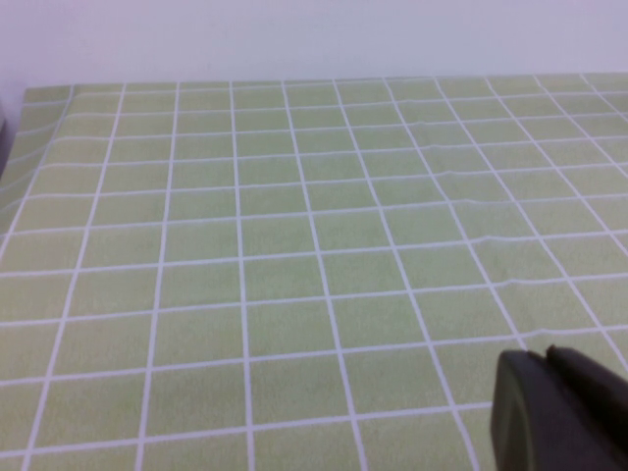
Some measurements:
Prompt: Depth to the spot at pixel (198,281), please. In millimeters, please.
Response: Somewhere near 401 mm.

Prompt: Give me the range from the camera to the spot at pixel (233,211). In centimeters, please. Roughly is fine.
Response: Its depth is about 46 cm.

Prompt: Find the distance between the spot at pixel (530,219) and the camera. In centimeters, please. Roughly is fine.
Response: Close to 47 cm.

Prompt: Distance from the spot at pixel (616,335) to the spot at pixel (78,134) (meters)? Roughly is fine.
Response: Estimated: 0.46 m.

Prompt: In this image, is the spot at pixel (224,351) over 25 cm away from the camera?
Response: yes

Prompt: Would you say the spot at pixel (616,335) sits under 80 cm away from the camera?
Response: yes

